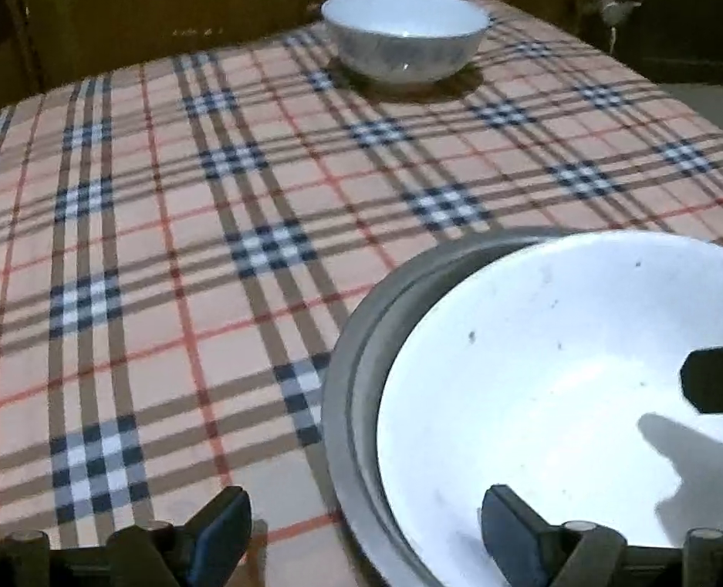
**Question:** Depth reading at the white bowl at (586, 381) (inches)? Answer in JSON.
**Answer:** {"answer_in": 7.9}

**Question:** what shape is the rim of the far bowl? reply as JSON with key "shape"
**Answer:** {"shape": "round"}

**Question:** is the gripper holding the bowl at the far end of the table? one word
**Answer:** No

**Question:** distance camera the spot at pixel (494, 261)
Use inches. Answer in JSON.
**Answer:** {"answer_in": 8.5}

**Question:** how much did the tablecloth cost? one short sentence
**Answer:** I can't tell the tablecloth's price from a photo.

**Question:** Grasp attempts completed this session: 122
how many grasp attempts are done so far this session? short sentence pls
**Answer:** 122 grasp attempts have been completed this session.

